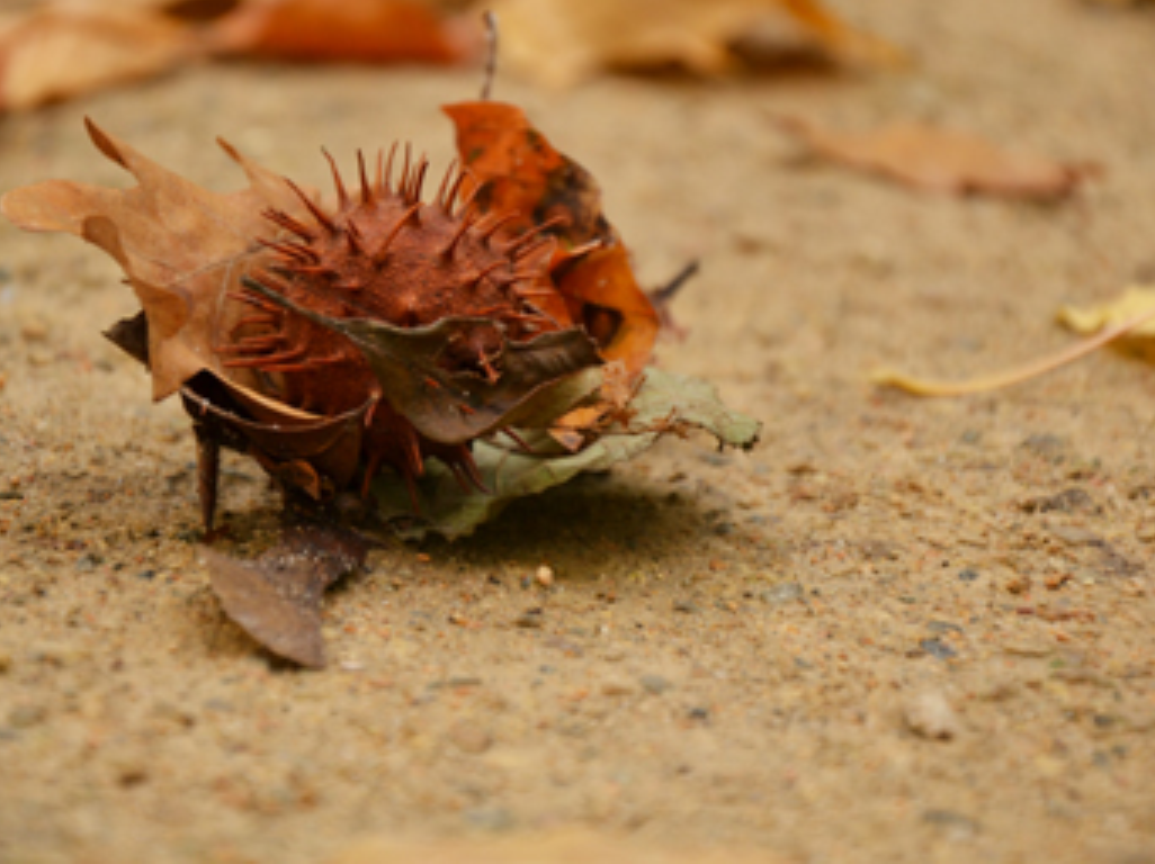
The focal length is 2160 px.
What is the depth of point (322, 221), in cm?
29.9
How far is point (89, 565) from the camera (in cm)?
29.9
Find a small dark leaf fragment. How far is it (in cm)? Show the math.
Location: (285, 588)
Edge pixels: (238, 622), (366, 538)
Span in pixels = sqrt((366 - 238)^2 + (622 - 538)^2) = 153 px
Real span ≈ 2.1 cm
Distance = focal length * real span / span in pixels = 2160 * 2.1 / 153 = 29.6 cm
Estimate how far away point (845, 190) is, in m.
0.496
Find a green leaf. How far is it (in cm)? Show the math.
Location: (555, 470)
Edge pixels: (386, 518), (721, 403)
Span in pixels = sqrt((721 - 386)^2 + (518 - 403)^2) = 354 px
Real span ≈ 5.1 cm
Distance = focal length * real span / span in pixels = 2160 * 5.1 / 354 = 31.1 cm
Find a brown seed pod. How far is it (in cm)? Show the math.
Location: (396, 291)
Edge pixels: (227, 366), (548, 227)
Span in pixels = sqrt((548 - 227)^2 + (366 - 227)^2) = 350 px
Real span ≈ 4.8 cm
Distance = focal length * real span / span in pixels = 2160 * 4.8 / 350 = 29.6 cm
